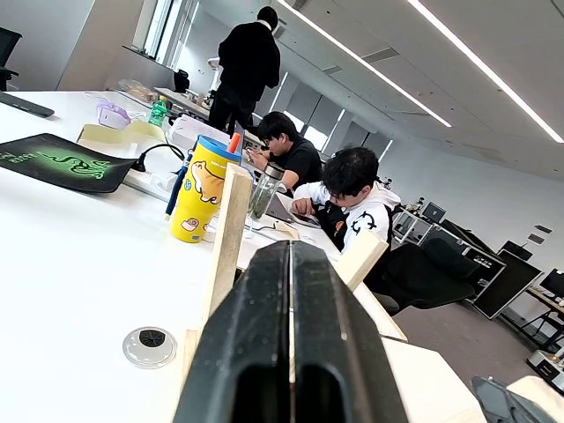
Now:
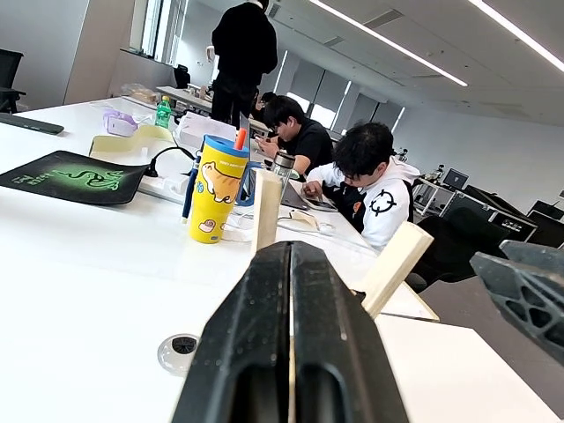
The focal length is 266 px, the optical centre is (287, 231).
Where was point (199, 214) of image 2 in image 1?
[183, 212]
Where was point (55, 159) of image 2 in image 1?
[41, 141]
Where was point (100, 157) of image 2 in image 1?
[88, 145]
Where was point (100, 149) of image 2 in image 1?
[88, 137]
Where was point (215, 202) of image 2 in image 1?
[201, 201]
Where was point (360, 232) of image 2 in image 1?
[340, 250]
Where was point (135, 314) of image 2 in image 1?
[104, 302]
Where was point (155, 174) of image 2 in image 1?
[143, 169]
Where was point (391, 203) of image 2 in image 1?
[372, 225]
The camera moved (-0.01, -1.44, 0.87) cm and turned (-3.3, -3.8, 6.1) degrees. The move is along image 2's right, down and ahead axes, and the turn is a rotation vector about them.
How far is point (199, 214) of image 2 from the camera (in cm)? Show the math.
Match in image 1: (183, 212)
Lens distortion: small
With the camera's turn undone = (183, 212) rotated by (3.3, 3.8, -6.1) degrees = (200, 207)
Disparity in y = 207 - 214 = -7 px, too small to triangulate
Depth ≈ 52.1 cm
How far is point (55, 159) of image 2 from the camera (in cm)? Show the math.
Match in image 1: (41, 141)
Lens distortion: small
With the camera's turn undone = (41, 141) rotated by (3.3, 3.8, -6.1) degrees = (60, 154)
Disparity in x = 60 - 55 = 5 px, too small to triangulate
Depth ≈ 63.1 cm
